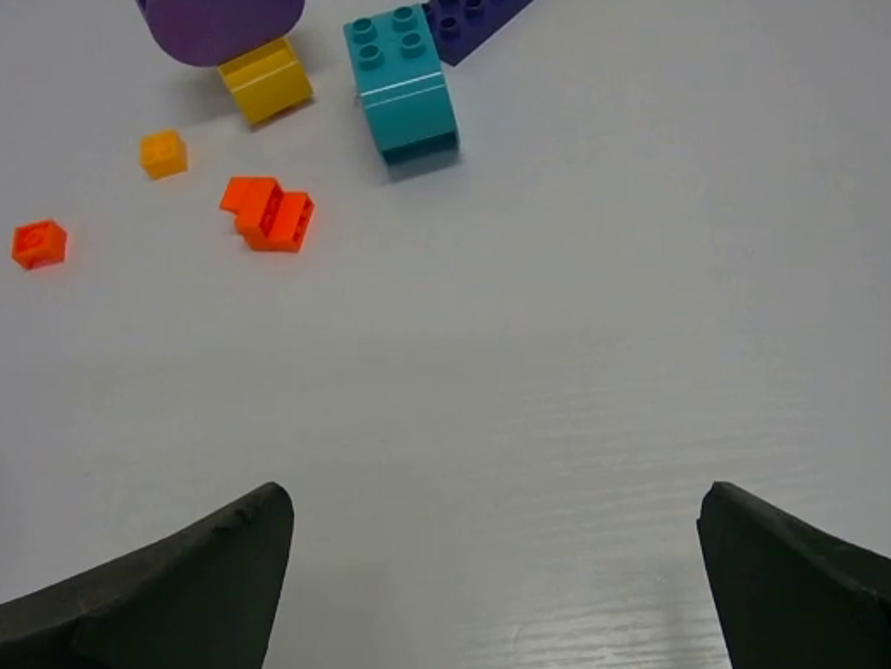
Question: Jaw opening for the yellow brick @ column 267, row 83 in centimeters? Just the number.
Answer: 3.0

Question: The purple-teal lego @ column 203, row 21 and the small teal block @ column 394, row 55: distance in centimeters? Just the number.
Answer: 8.1

